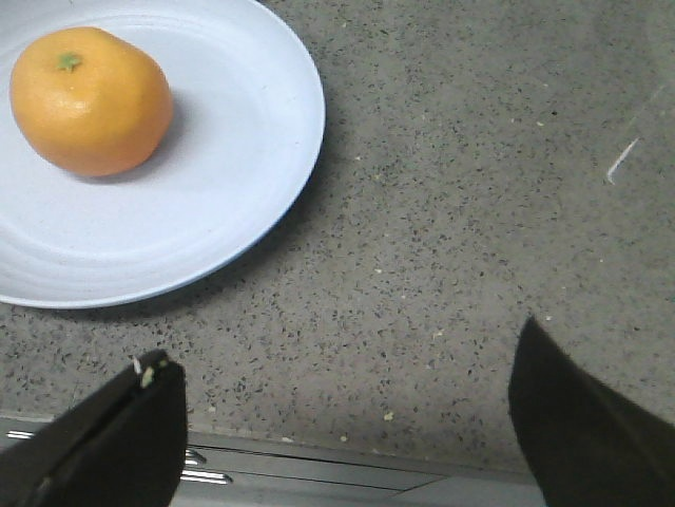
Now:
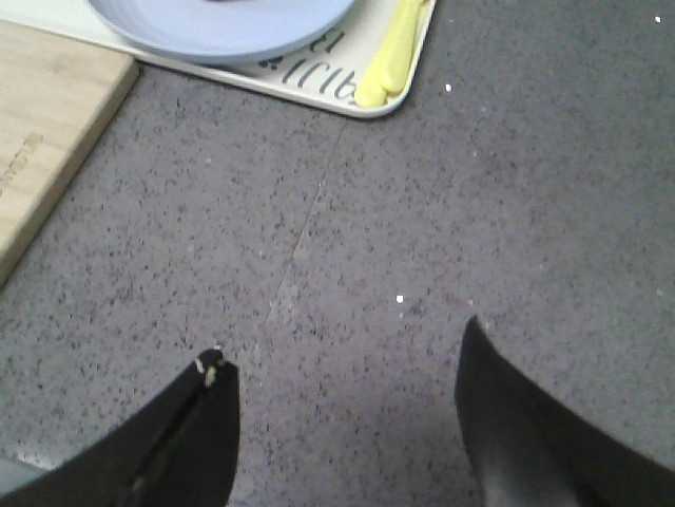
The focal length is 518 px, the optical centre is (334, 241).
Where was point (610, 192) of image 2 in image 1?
[482, 45]
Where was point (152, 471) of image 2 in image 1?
on the gripper
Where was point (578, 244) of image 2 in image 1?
[457, 93]
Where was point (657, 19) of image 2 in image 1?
out of view
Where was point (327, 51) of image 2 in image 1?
out of view
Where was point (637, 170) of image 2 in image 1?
[505, 23]
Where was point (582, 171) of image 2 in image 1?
[453, 30]
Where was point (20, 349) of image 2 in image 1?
out of view
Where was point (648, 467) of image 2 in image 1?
on the gripper
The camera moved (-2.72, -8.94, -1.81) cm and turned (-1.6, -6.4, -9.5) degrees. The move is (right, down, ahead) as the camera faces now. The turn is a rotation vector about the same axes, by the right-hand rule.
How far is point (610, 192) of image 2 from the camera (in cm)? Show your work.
In image 1: (482, 45)
Lens distortion: small
Without the rotation = (482, 45) rotated by (1.6, 6.4, 9.5) degrees = (583, 53)
Shift in y = 53 - 192 = -139 px
Pixels from centre = 53 - 241 = -188 px
Depth = (focal length × move down - pixels from centre × move ahead) / shift = (518 × (-8.94) - (-188) × (-1.81)) / (-139) = (-4630.92 - 340.28) / (-139) = -4971.2 / (-139) = 35.8 cm
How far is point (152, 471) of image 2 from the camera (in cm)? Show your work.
In image 1: it moves with the camera, so can't triangulate
Depth ≈ 7.0 cm
